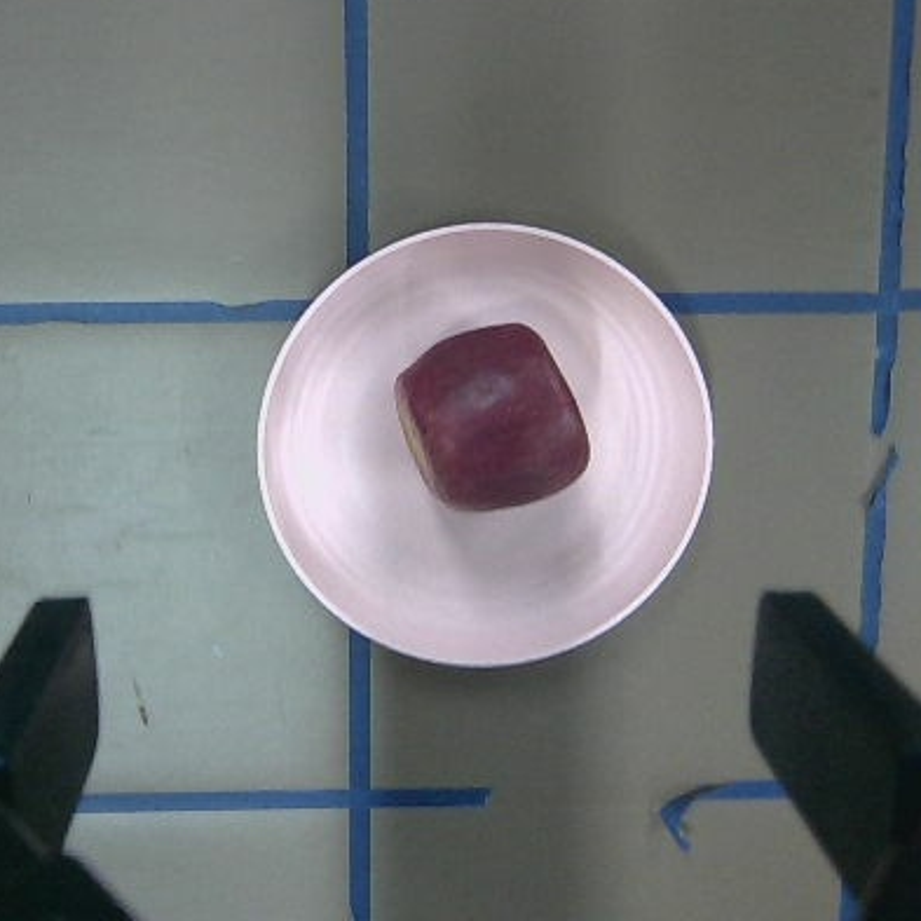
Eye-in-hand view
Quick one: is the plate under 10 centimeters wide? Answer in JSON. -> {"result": false}
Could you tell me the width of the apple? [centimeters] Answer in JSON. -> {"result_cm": 6.5}
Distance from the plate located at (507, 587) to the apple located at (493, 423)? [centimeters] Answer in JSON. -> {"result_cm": 11.8}
